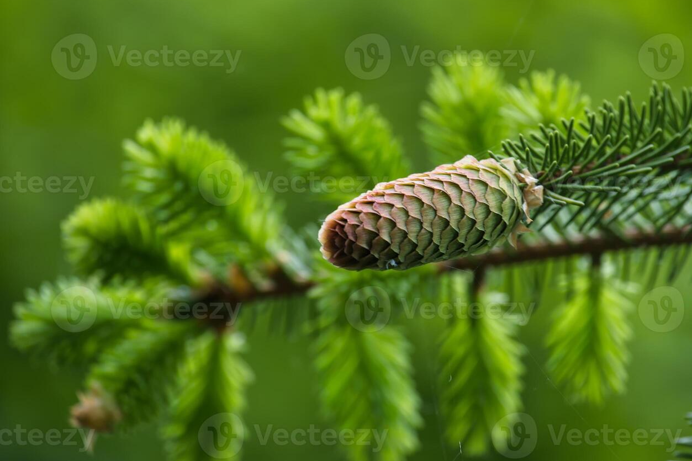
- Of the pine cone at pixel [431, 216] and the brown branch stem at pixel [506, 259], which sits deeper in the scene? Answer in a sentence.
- Given the pine cone at pixel [431, 216] and the brown branch stem at pixel [506, 259], the farther one from the lens is the brown branch stem.
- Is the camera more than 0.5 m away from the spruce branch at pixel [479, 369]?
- no
